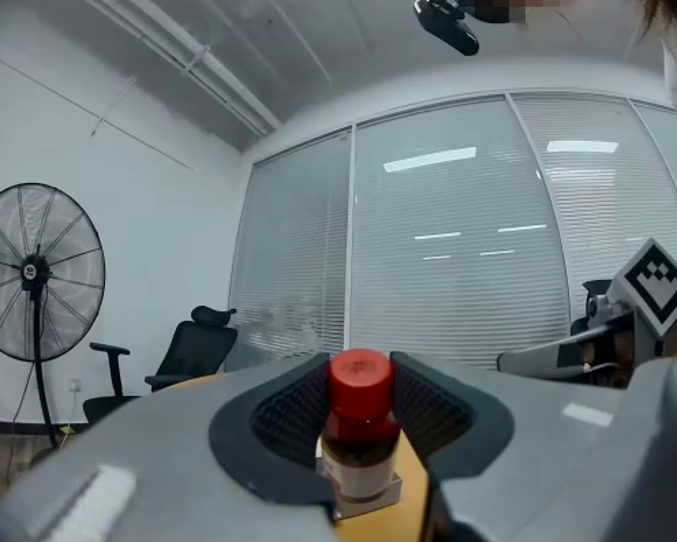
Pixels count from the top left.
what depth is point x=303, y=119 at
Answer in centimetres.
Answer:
167 centimeters
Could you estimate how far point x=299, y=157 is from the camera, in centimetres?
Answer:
158 centimeters
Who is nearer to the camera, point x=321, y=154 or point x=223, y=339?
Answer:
point x=223, y=339
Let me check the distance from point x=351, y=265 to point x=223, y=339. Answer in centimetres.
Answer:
93 centimeters
